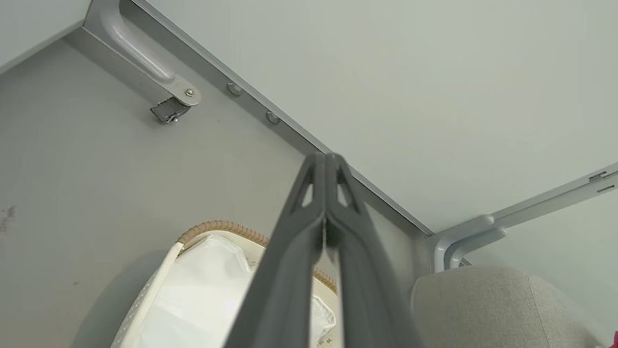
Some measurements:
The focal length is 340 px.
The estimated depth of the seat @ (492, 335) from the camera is 52.4 cm.
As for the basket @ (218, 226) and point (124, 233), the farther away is point (124, 233).
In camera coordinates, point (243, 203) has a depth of 64.0 cm.
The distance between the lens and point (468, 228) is 86.6 cm.
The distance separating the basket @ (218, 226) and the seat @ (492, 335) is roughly 44.4 cm.
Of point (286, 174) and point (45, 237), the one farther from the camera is point (286, 174).
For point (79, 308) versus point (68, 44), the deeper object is point (68, 44).
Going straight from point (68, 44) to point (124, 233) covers 33.3 cm.
